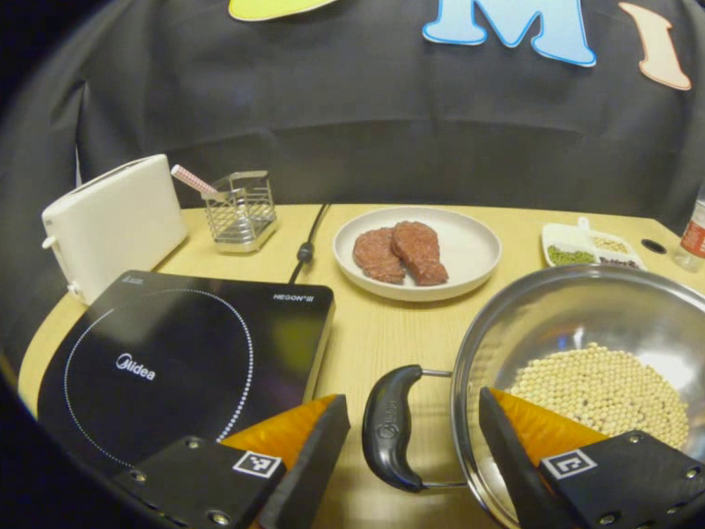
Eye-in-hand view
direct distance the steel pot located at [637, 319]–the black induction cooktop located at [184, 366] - 39.5 cm.
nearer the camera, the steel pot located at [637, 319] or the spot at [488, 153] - The steel pot located at [637, 319].
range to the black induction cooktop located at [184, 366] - 18.1 cm.
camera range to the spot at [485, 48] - 35.7 cm.
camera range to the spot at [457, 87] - 41.9 cm.
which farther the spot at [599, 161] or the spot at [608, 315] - The spot at [599, 161].
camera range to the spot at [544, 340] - 20.7 cm.
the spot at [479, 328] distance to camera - 17.1 cm.
